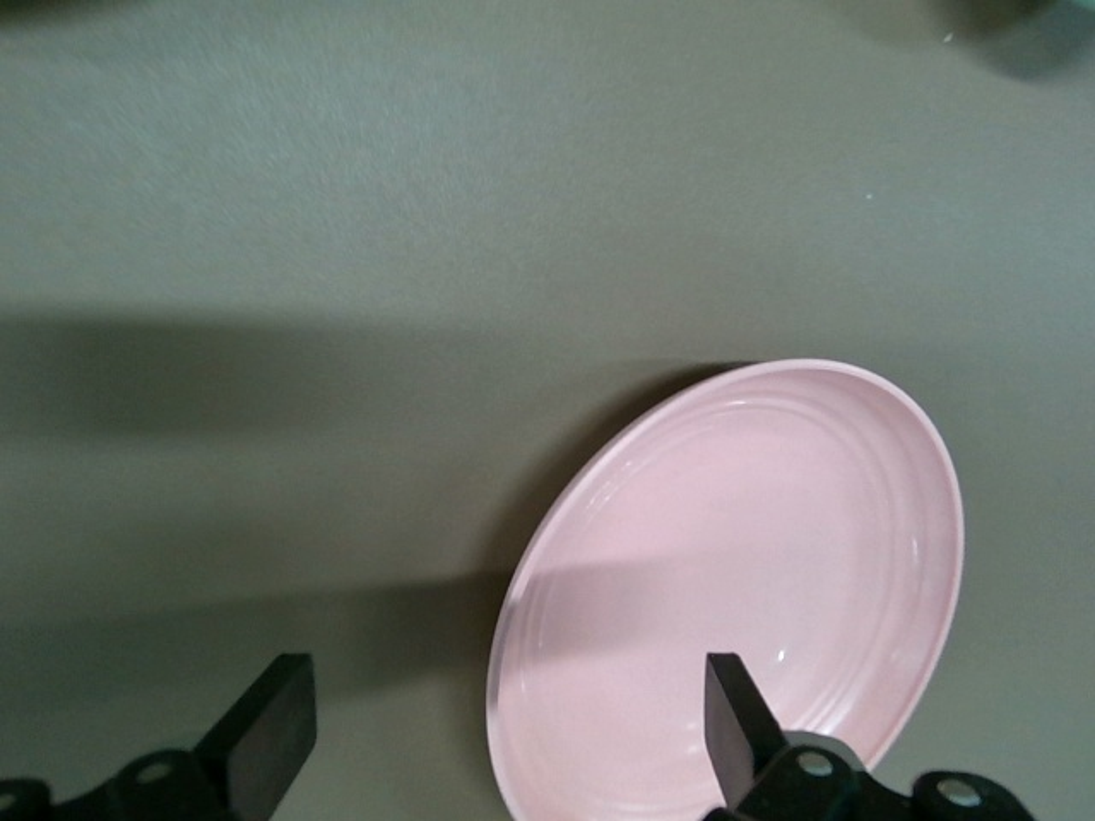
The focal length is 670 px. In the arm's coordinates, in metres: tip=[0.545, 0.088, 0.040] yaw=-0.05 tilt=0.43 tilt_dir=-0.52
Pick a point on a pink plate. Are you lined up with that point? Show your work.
Pink plate: pixel (770, 520)
Going straight down, the gripper lands at: (462, 582)
Error right in the image ≈ 0.115 m
Error up in the image ≈ -0.001 m
Image right, in the arm's axes = (cos(yaw), sin(yaw)) = (cos(-0.05), sin(-0.05)) = (0.999, -0.050)
Image up, in the arm's axes = (-sin(yaw), cos(yaw)) = (0.050, 0.999)
Move = error right * image right + error up * image up = 0.115 * (0.999, -0.050) + (-0.001) * (0.050, 0.999) = (0.115, -0.007) m
Target = tip + move = (0.545, 0.088) + (0.115, -0.007) = (0.660, 0.081) m
Length of the move = sqrt(0.115^2 + (-0.007)^2) = 0.115 m
Lined up (within 0.02 m)? 0.115 >= 0.02, so no
